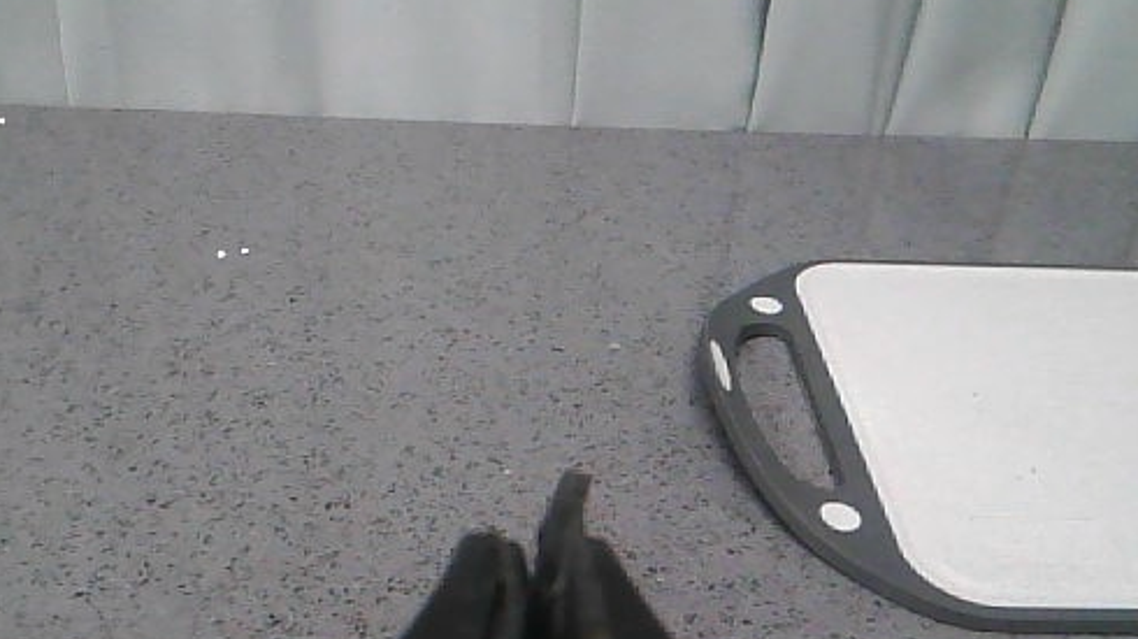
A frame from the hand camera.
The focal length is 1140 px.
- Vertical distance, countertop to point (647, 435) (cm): 0.0
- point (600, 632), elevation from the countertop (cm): 21.4
